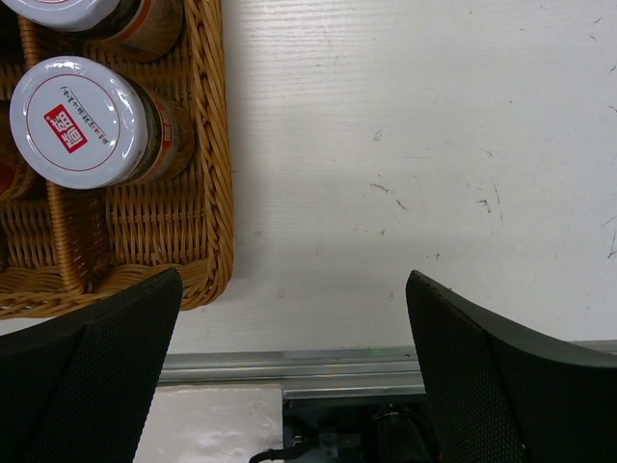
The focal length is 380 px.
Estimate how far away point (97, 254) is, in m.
0.272
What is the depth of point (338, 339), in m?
0.328
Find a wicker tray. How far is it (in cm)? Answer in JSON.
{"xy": [75, 246], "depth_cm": 24.4}
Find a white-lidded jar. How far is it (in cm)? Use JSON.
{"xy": [89, 129], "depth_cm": 17.6}
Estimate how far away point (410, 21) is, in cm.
26.2
